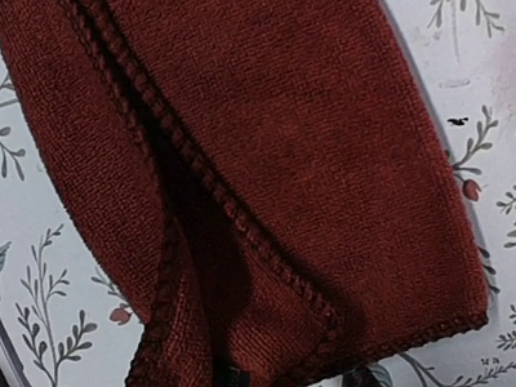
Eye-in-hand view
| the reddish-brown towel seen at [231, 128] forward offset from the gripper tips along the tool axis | 4.9 cm |
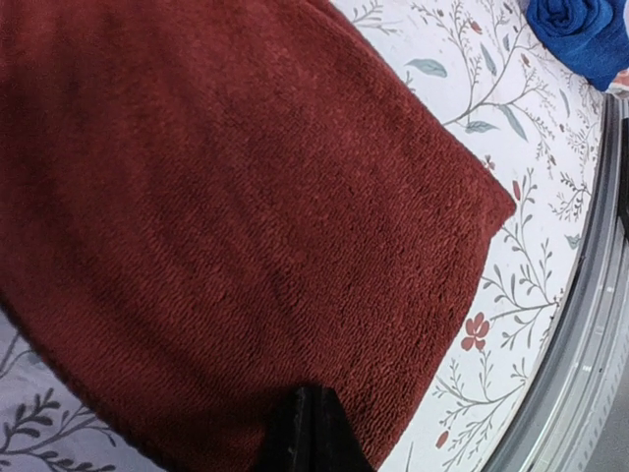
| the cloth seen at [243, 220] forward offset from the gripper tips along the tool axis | 2.2 cm |
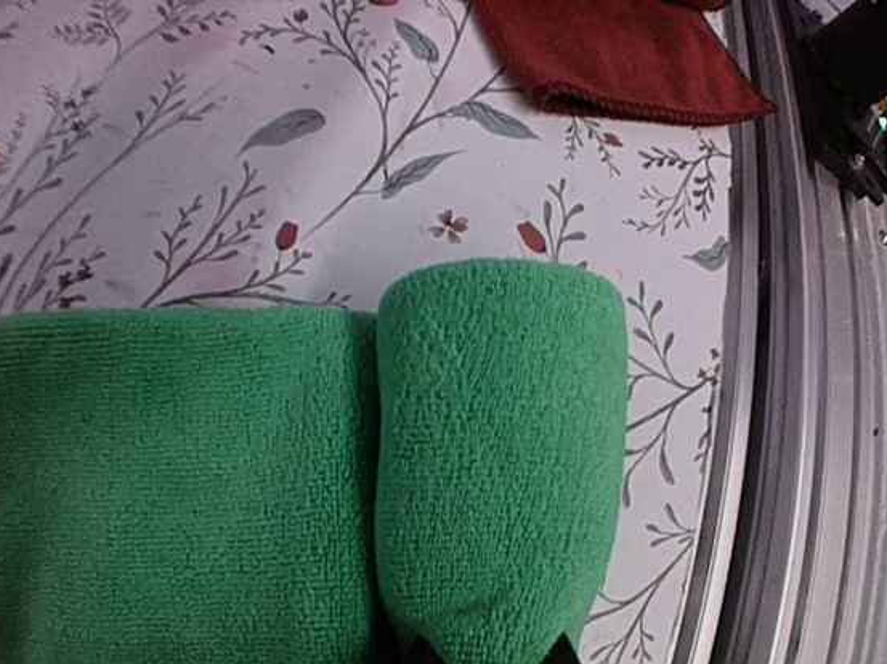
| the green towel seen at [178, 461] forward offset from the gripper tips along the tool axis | 1.2 cm |
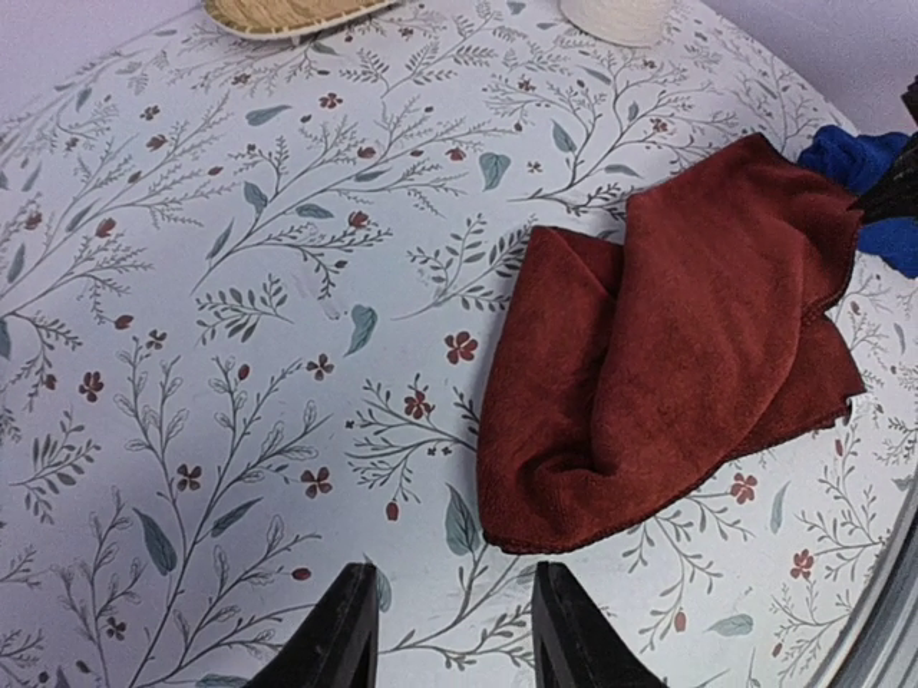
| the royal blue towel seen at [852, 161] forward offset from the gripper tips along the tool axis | 23.7 cm |
